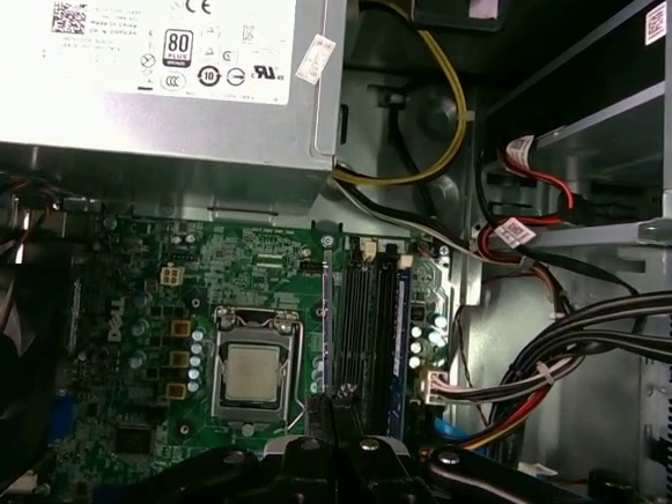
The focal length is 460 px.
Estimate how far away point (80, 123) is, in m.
0.14
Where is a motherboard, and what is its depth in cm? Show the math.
Location: (207, 330)
Edge pixels: (70, 357), (407, 379)
Apparent size = √((407 - 70)² + (379 - 357)²) = 338 px
Real size ≈ 19.9 cm
Depth = focal length × real size / apparent size = 460 × 19.9 / 338 = 27.1 cm
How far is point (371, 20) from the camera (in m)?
0.23
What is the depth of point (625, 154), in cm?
22.9
